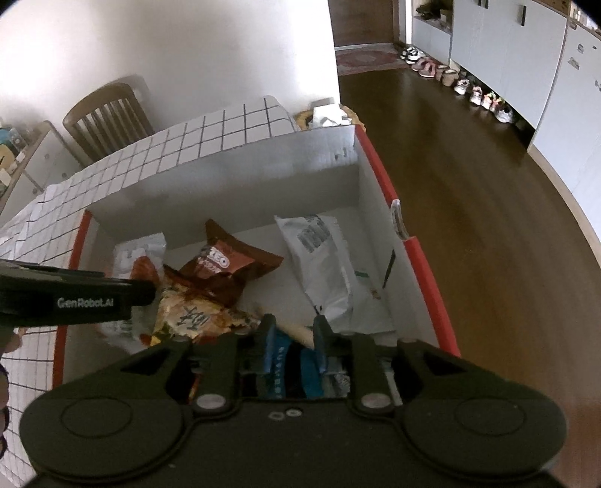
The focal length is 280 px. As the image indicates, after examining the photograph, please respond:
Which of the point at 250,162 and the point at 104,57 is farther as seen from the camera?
the point at 104,57

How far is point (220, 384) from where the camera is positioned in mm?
63

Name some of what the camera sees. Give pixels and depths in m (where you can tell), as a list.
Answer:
- box (225, 173): 0.232 m
- dark wooden floor (469, 187): 1.162 m
- beige stick snack (300, 333)

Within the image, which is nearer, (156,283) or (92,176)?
(156,283)

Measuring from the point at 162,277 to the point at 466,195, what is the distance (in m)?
1.356

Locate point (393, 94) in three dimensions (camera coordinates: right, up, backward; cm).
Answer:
(68.7, 113.4, -164.3)

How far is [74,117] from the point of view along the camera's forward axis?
0.803 meters

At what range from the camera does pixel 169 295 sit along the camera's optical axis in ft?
0.604

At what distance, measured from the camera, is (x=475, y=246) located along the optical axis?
1010 mm

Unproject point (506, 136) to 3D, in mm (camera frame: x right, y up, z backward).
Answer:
(1362, 772, -1300)

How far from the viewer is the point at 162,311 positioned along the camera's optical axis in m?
0.174

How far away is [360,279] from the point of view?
0.805 feet

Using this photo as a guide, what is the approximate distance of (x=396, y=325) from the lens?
214 millimetres

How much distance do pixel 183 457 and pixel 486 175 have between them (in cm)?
160.6

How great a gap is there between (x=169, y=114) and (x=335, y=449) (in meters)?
1.273

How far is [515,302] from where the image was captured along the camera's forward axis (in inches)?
33.74

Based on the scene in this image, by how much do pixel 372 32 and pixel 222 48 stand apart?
81.25 inches

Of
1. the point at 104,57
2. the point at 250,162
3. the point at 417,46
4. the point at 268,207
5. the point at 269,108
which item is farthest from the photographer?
the point at 417,46
